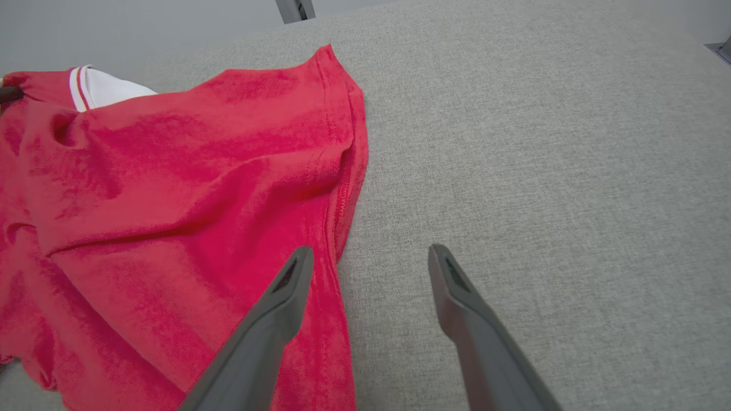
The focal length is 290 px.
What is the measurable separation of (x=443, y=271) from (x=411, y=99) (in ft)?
0.516

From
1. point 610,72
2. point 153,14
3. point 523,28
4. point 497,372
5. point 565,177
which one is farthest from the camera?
point 153,14

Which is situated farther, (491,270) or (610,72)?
(610,72)

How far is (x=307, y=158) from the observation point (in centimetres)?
17.0

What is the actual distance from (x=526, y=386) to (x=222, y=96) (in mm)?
241

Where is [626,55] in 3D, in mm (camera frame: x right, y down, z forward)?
(200, -115, 211)

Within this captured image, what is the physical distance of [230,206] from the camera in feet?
0.547

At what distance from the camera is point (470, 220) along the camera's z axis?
15.6 centimetres

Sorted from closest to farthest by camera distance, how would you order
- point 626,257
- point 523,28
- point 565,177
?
point 626,257 → point 565,177 → point 523,28

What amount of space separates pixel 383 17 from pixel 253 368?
1.070ft

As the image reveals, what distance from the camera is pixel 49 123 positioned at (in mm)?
193

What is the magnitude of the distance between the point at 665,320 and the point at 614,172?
0.079m

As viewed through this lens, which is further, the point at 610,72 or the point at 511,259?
the point at 610,72

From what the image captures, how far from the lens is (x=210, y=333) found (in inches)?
5.24

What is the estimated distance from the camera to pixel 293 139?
191mm

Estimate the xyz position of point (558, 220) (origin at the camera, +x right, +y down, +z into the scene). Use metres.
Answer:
(0.101, 0.008, 0.149)

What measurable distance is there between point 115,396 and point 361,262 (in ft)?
0.424

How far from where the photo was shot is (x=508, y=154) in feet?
0.570

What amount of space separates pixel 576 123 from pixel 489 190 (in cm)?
7.9

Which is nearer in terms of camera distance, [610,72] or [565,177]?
[565,177]

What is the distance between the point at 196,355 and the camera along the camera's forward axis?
128 mm

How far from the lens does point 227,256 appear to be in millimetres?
156

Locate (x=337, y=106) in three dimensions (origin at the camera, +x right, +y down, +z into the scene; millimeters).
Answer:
(-19, -69, 199)
